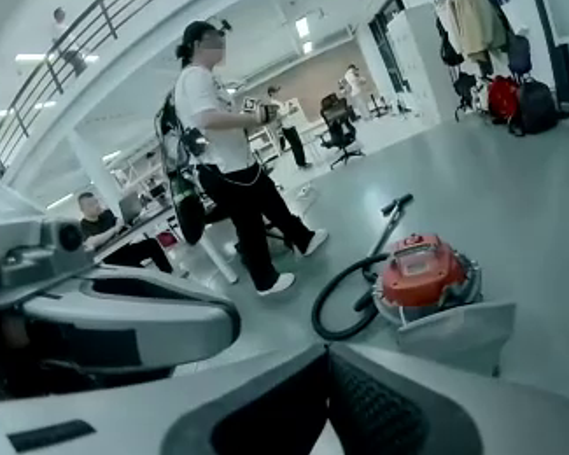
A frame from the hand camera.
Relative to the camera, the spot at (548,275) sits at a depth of 0.8 metres.
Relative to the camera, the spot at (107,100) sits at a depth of 3.4 metres.
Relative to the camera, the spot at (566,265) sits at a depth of 0.7 metres.
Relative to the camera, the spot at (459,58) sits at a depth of 2.3 metres.
